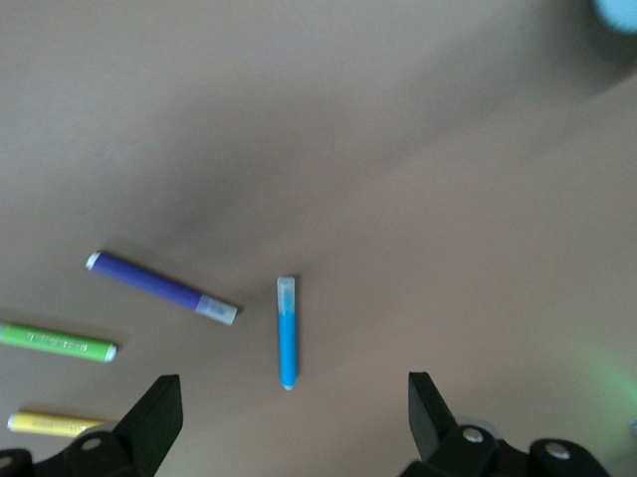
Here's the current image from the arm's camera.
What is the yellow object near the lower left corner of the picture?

a marker

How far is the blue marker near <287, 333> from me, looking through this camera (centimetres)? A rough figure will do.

Approx. 37cm

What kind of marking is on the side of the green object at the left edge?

small white printed text

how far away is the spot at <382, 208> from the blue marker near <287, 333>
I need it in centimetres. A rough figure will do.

Approx. 15cm

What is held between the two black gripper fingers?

nothing

